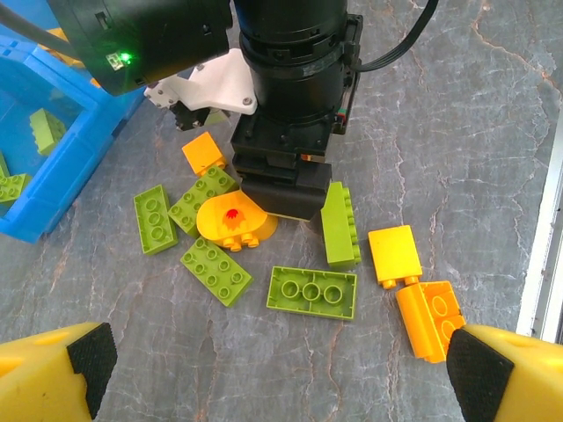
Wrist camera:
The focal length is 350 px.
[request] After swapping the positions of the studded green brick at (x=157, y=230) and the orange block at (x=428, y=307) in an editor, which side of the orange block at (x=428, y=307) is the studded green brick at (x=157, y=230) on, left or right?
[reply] right
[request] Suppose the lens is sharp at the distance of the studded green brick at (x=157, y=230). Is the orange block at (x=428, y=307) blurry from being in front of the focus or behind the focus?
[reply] in front of the focus
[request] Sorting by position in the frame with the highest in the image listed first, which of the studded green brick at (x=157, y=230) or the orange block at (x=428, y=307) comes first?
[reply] the studded green brick
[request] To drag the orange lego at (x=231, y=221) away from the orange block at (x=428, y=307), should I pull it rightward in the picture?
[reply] no
